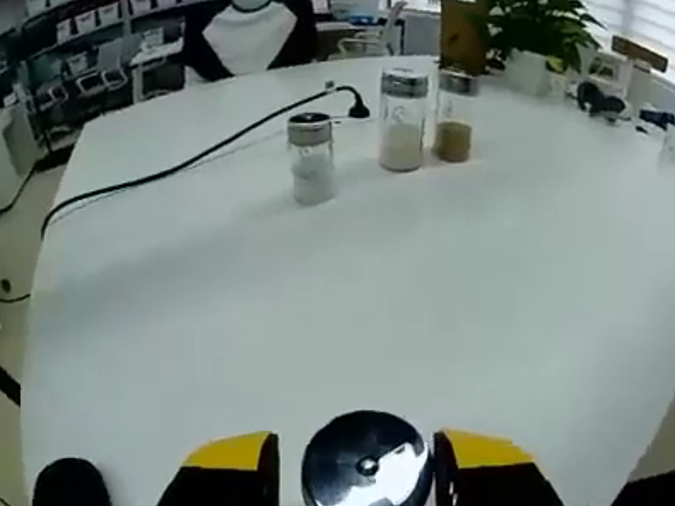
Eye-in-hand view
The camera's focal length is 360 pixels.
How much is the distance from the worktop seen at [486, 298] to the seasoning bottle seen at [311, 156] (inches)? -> 8.4
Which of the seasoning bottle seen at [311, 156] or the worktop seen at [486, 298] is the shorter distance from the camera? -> worktop
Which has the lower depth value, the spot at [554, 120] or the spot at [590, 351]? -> spot at [590, 351]
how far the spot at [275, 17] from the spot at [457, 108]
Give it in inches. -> 37.4
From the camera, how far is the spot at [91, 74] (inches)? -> 121.8
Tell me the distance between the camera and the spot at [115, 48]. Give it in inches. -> 121.4
